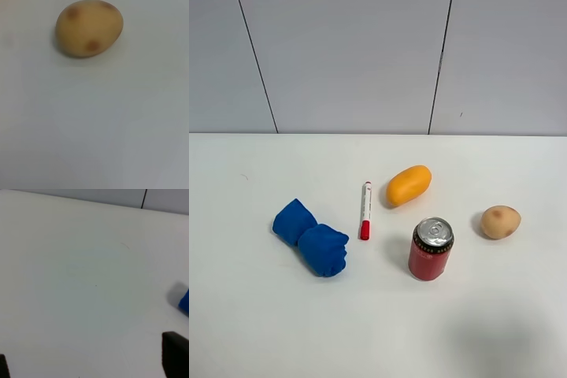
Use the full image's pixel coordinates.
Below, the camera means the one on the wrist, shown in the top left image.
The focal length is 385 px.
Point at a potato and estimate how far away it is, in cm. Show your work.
Location: (89, 28)
Edge pixels: (55, 28), (122, 28)
Size in pixels = 122 - 55 = 67 px
Actual size ~ 7.3 cm
Depth = focal length * actual size / size in pixels = 385 * 7.3 / 67 = 41.9 cm
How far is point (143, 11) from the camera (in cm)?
48.9
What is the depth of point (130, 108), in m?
0.412
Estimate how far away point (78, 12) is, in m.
0.412
